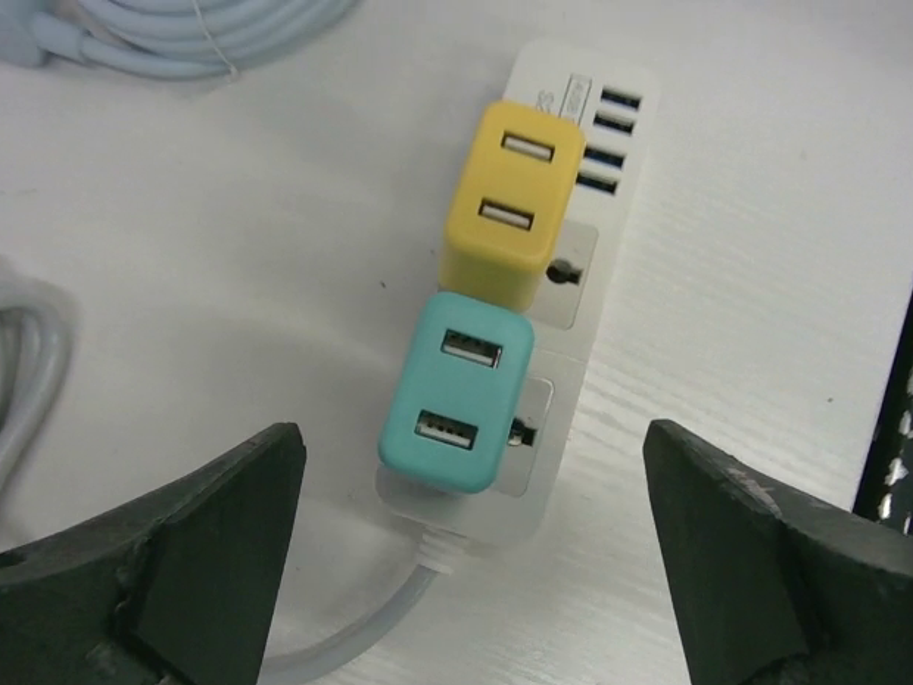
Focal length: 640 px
Nearest to the fingers out of the teal plug located at <452, 405> and the socket located at <591, 89>?
Options: the teal plug | the socket
the teal plug
Estimate how far from the lens the yellow plug located at <517, 177> is.
Options: 3.2 in | 5.7 in
5.7 in
The gripper needs to line up with the yellow plug located at <517, 177>; what side-to-side move does that take (inches)?
Right 0.4 in
